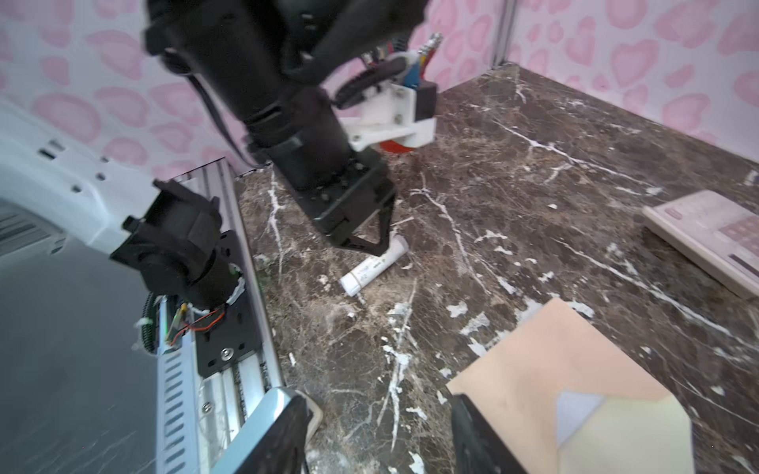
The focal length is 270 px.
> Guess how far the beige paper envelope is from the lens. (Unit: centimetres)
~26.0 cm
